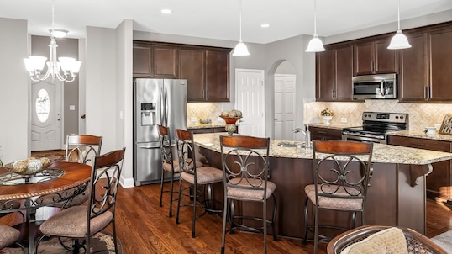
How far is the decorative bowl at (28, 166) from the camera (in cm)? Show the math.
Endpoints: (9, 171), (51, 161)
Real size ≈ 34.3 cm
Apparent size = √((51 − 9)² + (171 − 161)²) = 43 px
Focal length ≈ 300 px
Depth = focal length × real size ÷ apparent size = 300 × 34.3 ÷ 43 = 239.3 cm
